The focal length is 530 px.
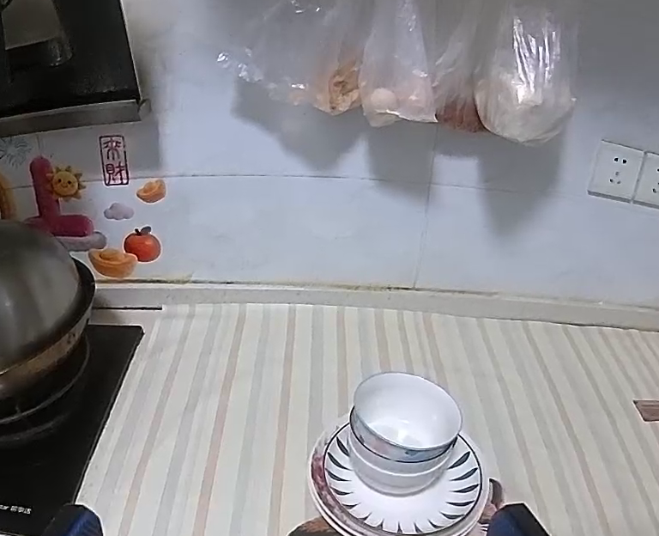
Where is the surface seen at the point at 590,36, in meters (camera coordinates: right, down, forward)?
(0.368, -0.340, 0.630)

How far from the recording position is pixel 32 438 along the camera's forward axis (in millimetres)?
563

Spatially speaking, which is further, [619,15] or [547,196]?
[547,196]

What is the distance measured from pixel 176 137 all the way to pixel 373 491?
53.5 cm

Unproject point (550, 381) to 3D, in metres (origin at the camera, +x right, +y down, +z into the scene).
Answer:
(0.337, 0.160, 0.735)

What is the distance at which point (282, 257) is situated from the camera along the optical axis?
819mm

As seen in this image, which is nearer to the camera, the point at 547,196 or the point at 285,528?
the point at 285,528

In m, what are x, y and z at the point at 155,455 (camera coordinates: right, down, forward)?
(-0.207, 0.220, 0.574)

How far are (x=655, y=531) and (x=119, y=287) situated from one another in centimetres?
87.1

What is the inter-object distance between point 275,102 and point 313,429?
0.43 m

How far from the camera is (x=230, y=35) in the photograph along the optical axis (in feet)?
2.10

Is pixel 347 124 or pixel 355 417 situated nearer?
pixel 355 417

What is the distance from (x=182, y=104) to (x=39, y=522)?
56.2cm

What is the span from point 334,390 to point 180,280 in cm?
32.2

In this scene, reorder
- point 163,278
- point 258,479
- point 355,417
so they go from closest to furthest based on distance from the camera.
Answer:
1. point 355,417
2. point 258,479
3. point 163,278

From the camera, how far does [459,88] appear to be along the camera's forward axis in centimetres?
63.4

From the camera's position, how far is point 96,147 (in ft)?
2.33

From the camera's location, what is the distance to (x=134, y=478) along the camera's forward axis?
1.780ft

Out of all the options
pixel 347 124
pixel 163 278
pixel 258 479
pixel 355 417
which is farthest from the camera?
pixel 163 278

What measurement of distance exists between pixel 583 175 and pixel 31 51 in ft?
2.60

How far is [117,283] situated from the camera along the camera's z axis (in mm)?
831

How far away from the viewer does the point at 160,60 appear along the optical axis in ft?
2.14

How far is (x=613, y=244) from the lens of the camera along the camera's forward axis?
2.644 ft
